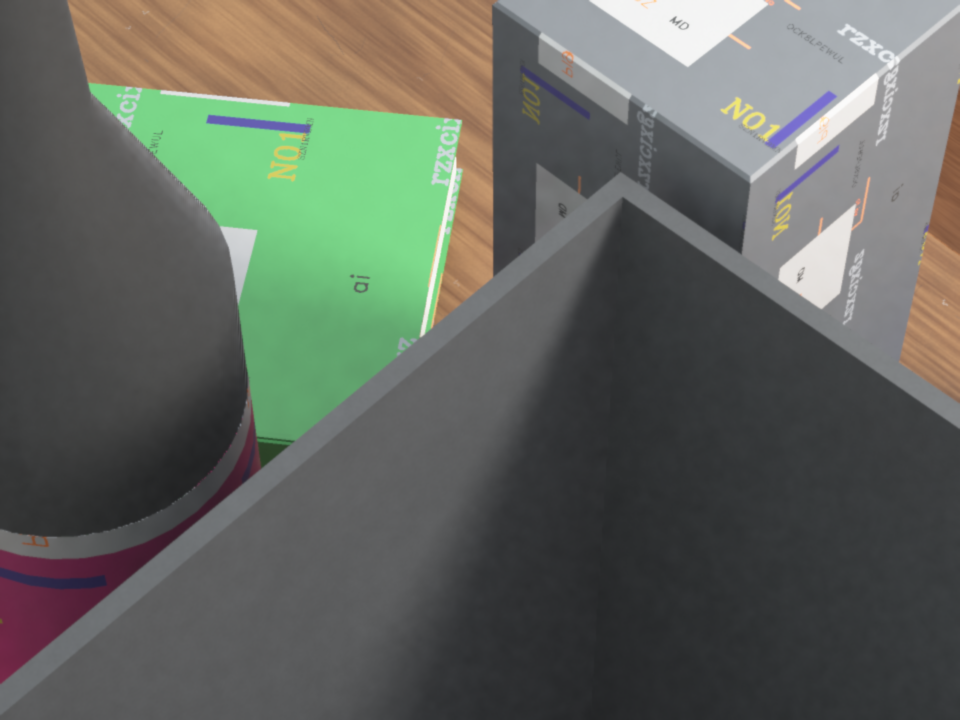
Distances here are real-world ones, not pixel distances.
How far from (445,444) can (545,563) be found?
0.278 feet

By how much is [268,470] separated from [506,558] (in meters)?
0.110

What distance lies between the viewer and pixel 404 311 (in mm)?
704

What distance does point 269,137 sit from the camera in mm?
746

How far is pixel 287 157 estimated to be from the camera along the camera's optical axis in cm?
74.1

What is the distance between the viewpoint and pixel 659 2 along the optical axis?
1.619 feet

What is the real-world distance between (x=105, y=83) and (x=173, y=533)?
307 mm

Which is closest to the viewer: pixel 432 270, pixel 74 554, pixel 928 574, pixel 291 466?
pixel 291 466

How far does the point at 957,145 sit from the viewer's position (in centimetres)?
181.2

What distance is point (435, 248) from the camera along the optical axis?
2.358ft

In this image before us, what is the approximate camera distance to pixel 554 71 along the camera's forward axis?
49.2 centimetres

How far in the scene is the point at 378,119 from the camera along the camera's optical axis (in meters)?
0.750

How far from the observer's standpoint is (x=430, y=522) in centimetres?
49.0

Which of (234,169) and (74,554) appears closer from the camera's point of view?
(74,554)

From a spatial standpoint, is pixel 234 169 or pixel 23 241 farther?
pixel 234 169

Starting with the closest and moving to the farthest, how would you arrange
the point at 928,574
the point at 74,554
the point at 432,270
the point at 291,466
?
the point at 291,466 < the point at 928,574 < the point at 74,554 < the point at 432,270

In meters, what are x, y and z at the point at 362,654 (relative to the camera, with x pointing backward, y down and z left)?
(-0.502, 0.061, 0.024)

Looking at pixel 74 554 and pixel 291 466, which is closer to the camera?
pixel 291 466

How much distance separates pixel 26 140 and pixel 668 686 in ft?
0.754

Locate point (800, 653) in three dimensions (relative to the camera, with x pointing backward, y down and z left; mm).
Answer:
(-532, 65, -71)

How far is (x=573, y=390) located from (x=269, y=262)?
22.8cm

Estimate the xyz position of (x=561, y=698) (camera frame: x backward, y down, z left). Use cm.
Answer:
(-61.1, 8.6, -2.1)

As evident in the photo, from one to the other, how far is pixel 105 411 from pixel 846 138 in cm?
15.8
